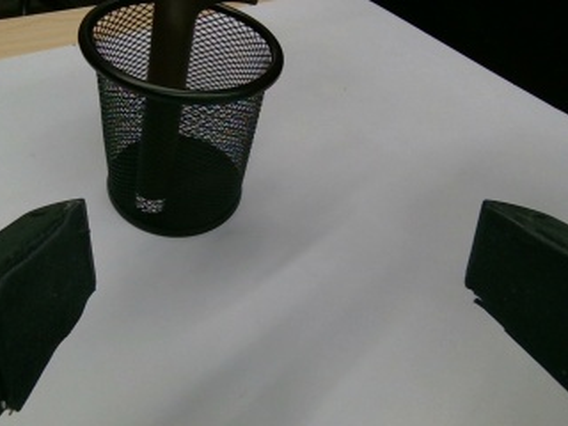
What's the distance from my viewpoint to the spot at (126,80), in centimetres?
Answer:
14.3 cm
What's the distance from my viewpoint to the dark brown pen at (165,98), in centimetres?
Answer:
14.5 cm
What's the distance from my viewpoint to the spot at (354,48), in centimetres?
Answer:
42.7 cm
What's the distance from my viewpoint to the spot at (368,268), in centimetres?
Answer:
24.0 cm
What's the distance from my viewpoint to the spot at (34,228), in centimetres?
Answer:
7.0 cm
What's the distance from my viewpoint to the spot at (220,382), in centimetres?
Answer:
17.5 cm
